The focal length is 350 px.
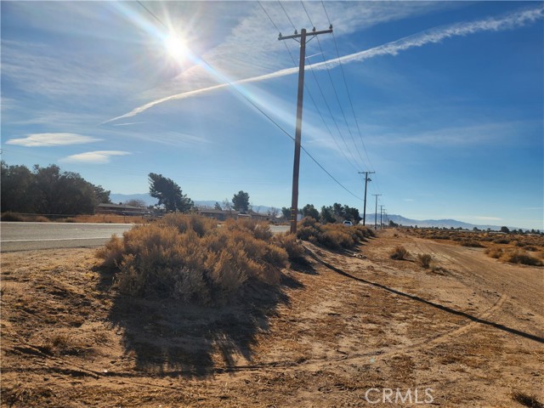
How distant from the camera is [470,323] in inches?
324

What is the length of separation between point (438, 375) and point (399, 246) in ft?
64.8

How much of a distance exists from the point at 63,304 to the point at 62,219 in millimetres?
26627

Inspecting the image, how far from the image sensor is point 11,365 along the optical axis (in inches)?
144

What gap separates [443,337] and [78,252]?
838 cm

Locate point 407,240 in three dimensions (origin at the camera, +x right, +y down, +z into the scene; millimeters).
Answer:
(19418, 5174, 49812)

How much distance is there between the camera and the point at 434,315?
8789mm

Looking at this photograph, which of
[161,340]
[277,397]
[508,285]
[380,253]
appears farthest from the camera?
[380,253]

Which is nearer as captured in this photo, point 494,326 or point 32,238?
point 494,326

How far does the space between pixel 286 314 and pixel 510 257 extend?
90.2ft

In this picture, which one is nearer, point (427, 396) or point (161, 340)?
point (427, 396)

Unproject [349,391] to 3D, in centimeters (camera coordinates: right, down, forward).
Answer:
(100, 240, 445)

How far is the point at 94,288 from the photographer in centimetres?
616

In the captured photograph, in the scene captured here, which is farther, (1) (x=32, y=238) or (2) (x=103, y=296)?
(1) (x=32, y=238)

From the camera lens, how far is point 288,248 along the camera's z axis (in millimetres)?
15242

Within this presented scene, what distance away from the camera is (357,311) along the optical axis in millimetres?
8633

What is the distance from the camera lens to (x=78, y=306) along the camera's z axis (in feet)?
17.8

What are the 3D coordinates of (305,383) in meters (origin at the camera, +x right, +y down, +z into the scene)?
(0.44, 2.37, 4.59)

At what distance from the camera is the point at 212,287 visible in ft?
24.7

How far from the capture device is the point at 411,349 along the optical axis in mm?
6160

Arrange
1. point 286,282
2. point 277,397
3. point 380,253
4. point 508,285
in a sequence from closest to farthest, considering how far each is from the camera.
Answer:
point 277,397
point 286,282
point 508,285
point 380,253

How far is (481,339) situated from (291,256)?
8.69 m

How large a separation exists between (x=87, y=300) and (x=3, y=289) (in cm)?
114
